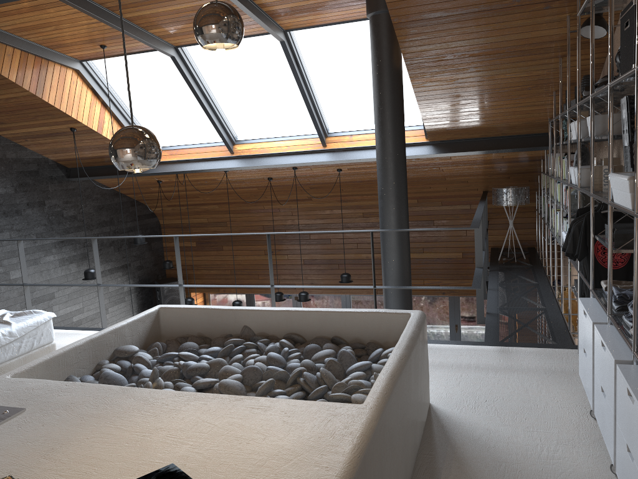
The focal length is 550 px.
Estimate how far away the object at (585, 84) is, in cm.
437.2
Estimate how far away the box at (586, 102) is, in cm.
439.7
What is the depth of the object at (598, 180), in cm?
390.5
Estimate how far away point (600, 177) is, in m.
3.433
